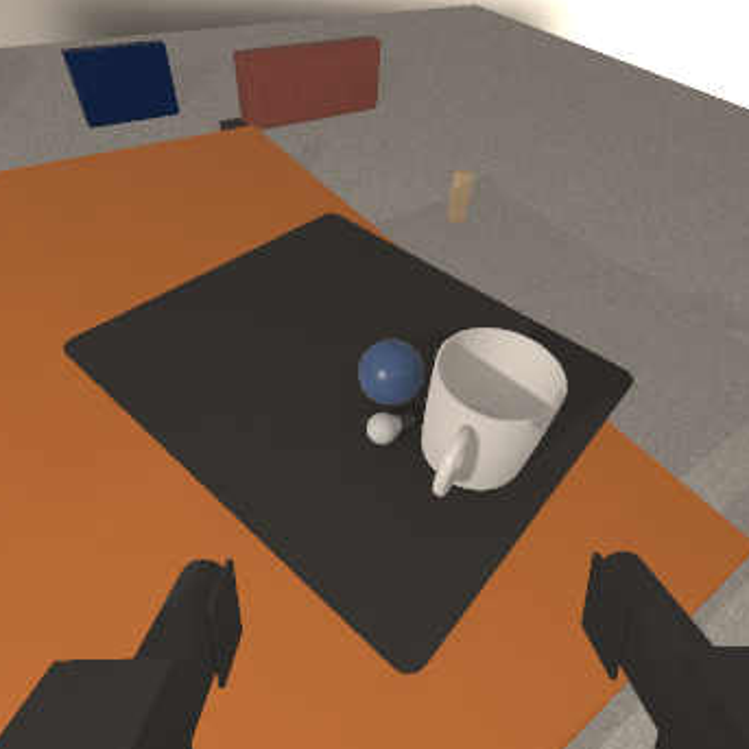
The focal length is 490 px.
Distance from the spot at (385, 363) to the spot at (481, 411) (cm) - 10.3 centimetres
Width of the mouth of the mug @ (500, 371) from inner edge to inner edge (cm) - 8.9 centimetres
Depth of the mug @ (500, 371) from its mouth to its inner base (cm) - 8.7 centimetres
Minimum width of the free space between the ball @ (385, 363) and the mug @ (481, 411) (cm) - 1.5 centimetres
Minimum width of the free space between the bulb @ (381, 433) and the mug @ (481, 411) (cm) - 0.7 centimetres
